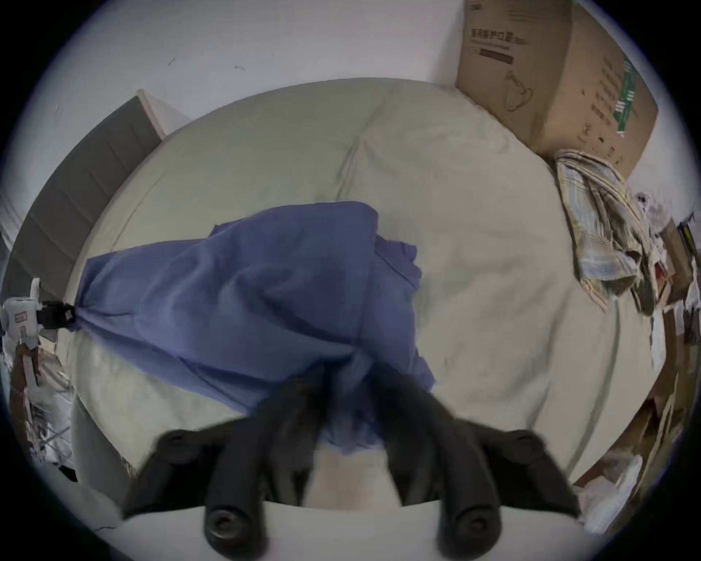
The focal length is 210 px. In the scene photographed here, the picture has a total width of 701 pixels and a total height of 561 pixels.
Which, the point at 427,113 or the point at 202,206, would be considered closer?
the point at 202,206

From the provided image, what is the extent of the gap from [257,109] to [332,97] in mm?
230

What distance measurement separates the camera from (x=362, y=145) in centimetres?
26.7

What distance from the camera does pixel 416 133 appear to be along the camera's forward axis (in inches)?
11.31

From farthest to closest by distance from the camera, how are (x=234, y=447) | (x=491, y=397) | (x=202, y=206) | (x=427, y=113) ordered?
1. (x=427, y=113)
2. (x=202, y=206)
3. (x=491, y=397)
4. (x=234, y=447)

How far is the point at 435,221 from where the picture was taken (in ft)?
0.643

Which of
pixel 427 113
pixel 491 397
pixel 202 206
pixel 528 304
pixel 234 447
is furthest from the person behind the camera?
pixel 427 113

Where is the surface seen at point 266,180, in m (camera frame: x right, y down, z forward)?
(-0.112, -0.134, 0.242)

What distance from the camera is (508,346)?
13.5 cm

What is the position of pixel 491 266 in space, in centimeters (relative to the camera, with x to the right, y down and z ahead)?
(13.6, -1.3, 17.0)

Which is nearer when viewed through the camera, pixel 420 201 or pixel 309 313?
pixel 309 313

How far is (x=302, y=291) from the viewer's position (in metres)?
0.136

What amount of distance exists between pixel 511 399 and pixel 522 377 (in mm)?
21

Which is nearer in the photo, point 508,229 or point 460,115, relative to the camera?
point 508,229

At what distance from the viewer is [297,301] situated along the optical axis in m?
0.135

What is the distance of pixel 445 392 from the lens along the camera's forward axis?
0.413 ft

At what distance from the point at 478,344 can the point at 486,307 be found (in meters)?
0.034

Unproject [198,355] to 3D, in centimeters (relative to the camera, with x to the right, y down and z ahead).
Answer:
(-10.7, 5.2, 11.4)

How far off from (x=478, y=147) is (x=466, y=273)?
28.4 cm

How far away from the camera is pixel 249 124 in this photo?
374mm

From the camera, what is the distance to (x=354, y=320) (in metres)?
0.127

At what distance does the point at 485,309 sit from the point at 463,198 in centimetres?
13.8

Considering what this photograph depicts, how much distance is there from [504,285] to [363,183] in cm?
18.5
